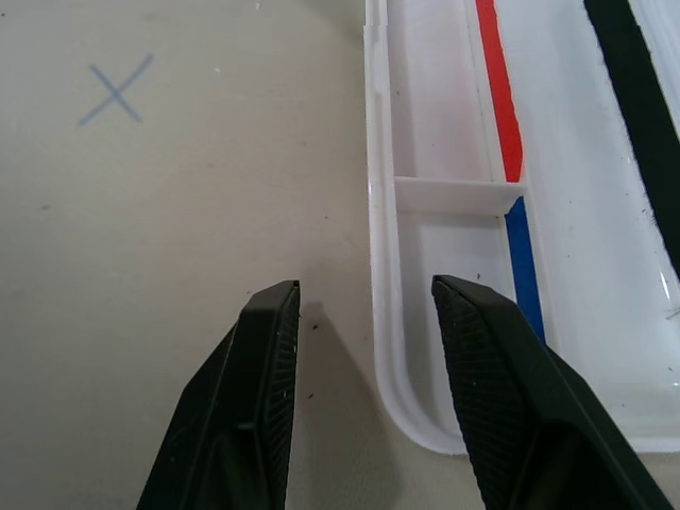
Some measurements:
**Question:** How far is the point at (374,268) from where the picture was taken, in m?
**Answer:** Estimated at 0.095 m.

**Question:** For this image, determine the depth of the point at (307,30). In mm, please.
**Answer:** Looks like 149 mm.

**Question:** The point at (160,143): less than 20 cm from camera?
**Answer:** yes

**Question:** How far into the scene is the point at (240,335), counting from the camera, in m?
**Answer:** Approximately 0.072 m.

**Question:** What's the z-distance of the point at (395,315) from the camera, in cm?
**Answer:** The camera is 9.2 cm from the point at (395,315).

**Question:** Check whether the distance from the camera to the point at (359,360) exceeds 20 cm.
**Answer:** no

